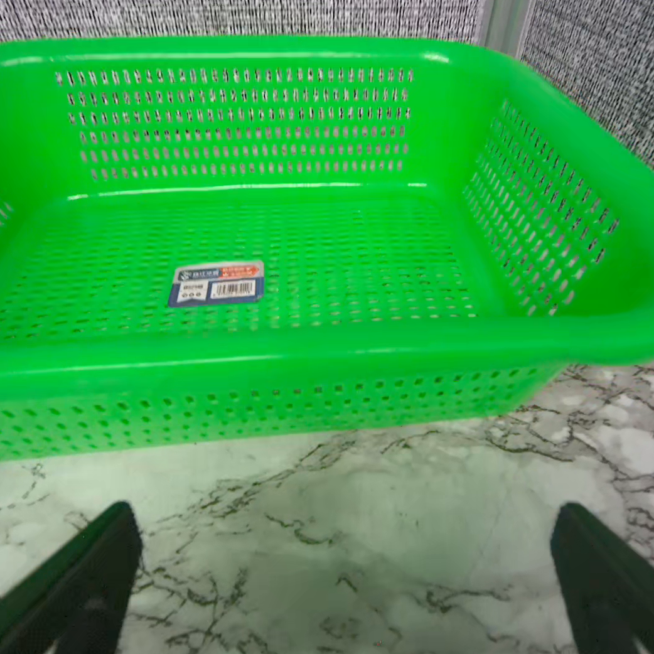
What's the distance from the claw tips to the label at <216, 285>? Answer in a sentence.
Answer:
The straight-line distance between the gripper tips and the label at <216, 285> is 19.4 cm.
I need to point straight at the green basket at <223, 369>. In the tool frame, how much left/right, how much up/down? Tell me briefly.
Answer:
You'd move 3.5 cm left and 2.1 cm up.
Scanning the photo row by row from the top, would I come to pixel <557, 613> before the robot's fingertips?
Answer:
No.
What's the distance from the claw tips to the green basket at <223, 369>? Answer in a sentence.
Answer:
The straight-line distance between the gripper tips and the green basket at <223, 369> is 5.0 cm.
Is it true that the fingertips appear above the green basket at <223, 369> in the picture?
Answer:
No.
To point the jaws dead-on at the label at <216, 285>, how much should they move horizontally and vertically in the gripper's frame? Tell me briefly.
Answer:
You'd move 8.7 cm left and 2.5 cm down.
